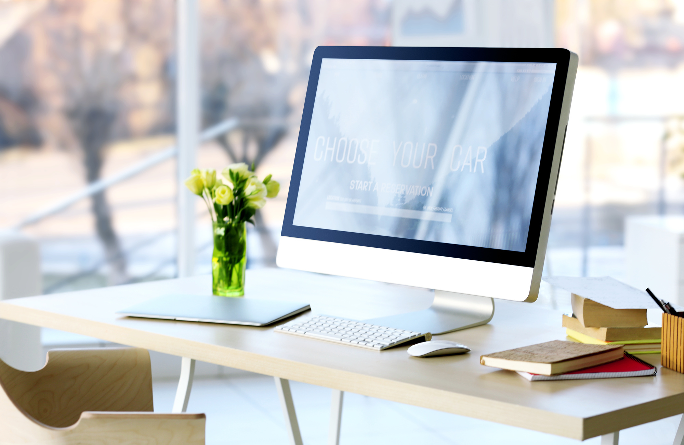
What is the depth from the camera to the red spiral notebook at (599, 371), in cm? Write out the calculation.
Edge pixels: (517, 372), (654, 366)
True size parallel to the image plane ≈ 22.5 cm
Apparent size = sqrt((654 - 517)^2 + (372 - 366)^2) = 137 px
Focal length ≈ 1760 px
Distance from the camera = focal length * true size / apparent size = 1760 * 22.5 / 137 = 289.1 cm
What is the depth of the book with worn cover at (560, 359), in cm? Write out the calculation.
Edge pixels: (490, 366), (621, 344)
True size parallel to the image plane ≈ 21.7 cm
Apparent size = sqrt((621 - 490)^2 + (366 - 344)^2) = 133 px
Distance from the camera = focal length * true size / apparent size = 1760 * 21.7 / 133 = 287.2 cm
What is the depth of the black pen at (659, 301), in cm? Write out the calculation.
Edge pixels: (647, 287), (670, 313)
True size parallel to the image plane ≈ 5.9 cm
Apparent size = sqrt((670 - 647)^2 + (313 - 287)^2) = 35 px
Distance from the camera = focal length * true size / apparent size = 1760 * 5.9 / 35 = 296.7 cm
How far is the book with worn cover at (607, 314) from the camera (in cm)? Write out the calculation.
Edge pixels: (571, 307), (647, 323)
True size parallel to the image plane ≈ 13.4 cm
Apparent size = sqrt((647 - 571)^2 + (323 - 307)^2) = 78 px
Distance from the camera = focal length * true size / apparent size = 1760 * 13.4 / 78 = 302.4 cm
